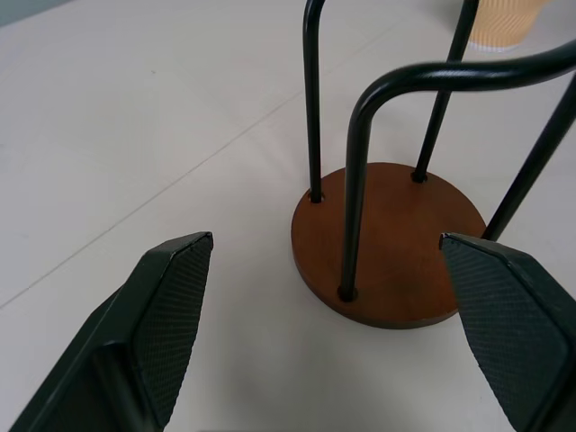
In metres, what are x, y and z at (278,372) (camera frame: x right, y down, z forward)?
(-0.005, 0.068, 0.157)

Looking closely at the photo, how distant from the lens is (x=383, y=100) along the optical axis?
8.6cm

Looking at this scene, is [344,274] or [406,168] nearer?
[344,274]

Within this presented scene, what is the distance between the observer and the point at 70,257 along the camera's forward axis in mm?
224

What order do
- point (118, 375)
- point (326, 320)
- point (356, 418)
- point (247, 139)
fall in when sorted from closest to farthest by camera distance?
point (118, 375), point (356, 418), point (326, 320), point (247, 139)

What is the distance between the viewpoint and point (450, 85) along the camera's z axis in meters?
0.077

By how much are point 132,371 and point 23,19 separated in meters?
0.583

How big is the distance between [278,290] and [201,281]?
0.099m

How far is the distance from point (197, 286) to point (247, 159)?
0.595 feet

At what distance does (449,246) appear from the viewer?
0.100 m

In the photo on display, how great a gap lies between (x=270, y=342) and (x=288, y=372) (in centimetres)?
1.6

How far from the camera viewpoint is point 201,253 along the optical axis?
3.72 inches

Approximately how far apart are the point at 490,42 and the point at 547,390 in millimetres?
346

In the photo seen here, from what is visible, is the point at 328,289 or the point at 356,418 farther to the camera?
the point at 328,289

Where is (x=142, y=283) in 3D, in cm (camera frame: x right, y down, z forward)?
(-2.8, 1.2, 6.8)

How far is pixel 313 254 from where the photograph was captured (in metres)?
0.192

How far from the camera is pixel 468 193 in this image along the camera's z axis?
0.220m

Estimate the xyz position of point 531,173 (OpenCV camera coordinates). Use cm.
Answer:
(8.0, -1.5, 11.5)

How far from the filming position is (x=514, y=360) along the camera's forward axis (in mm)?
70

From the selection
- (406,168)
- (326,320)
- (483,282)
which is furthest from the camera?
(406,168)

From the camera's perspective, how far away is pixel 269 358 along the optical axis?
0.161 metres

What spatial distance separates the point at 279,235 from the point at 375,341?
83 mm

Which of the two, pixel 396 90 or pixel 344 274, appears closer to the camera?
pixel 396 90
